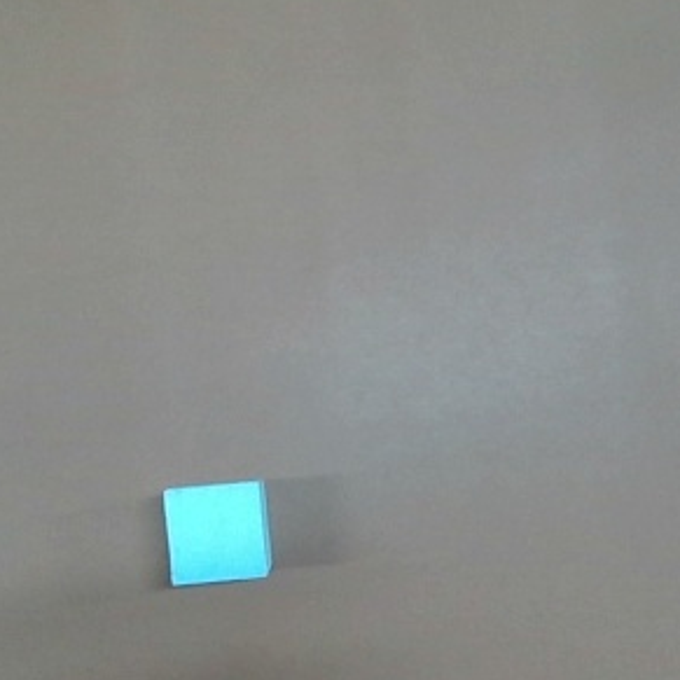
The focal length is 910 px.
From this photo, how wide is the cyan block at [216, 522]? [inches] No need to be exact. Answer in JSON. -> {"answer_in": 2}
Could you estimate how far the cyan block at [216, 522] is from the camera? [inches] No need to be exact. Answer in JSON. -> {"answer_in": 22}
